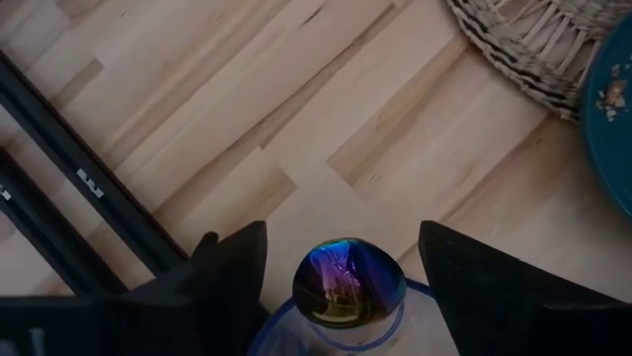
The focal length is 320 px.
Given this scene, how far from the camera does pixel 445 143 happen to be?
24.6cm

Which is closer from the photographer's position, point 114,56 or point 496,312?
point 496,312

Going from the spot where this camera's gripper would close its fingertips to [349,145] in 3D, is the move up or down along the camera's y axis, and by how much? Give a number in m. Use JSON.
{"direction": "up", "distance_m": 0.047}

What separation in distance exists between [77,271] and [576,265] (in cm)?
38.0

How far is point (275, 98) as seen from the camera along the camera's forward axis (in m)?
0.254

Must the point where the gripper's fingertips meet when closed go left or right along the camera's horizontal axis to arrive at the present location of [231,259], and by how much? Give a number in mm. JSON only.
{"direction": "left", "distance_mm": 30}

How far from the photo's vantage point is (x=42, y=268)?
25.1 cm

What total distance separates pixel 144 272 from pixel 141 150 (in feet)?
0.320

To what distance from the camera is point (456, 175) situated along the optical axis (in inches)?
9.64

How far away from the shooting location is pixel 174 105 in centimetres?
25.8

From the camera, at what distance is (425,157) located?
246mm

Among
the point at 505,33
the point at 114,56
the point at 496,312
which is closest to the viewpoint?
the point at 496,312

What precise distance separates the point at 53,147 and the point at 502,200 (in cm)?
34.8

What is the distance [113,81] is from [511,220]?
336 millimetres

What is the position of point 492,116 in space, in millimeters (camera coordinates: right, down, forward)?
(133, -50, 244)

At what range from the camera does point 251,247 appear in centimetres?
8.8

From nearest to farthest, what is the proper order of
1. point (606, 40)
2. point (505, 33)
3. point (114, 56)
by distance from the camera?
point (606, 40)
point (505, 33)
point (114, 56)

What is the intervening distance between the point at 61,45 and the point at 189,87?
0.116 meters

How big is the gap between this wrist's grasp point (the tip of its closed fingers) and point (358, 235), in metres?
0.142

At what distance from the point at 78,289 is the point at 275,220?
0.523 ft

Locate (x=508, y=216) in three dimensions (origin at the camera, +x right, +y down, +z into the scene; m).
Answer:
(0.145, 0.027, 0.242)

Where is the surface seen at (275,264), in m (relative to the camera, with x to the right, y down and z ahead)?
(-0.034, 0.065, 0.251)

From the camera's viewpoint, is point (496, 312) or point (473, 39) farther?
point (473, 39)

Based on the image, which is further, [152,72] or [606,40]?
[152,72]

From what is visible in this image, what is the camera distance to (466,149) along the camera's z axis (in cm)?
24.5

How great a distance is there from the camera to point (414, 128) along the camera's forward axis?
0.811ft

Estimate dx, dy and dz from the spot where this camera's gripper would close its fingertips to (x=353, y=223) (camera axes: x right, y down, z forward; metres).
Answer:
(0.017, 0.014, 0.139)
